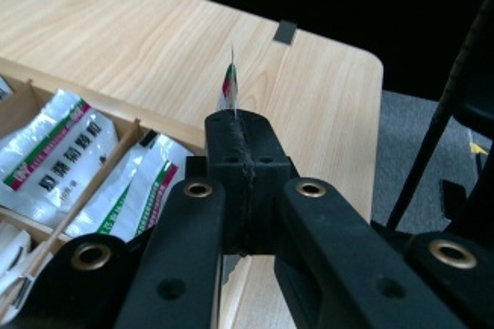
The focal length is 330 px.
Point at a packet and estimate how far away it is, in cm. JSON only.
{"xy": [32, 179], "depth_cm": 15.2}
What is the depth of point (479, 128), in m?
0.29
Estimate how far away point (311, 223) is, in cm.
6.6
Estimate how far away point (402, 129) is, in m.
1.20
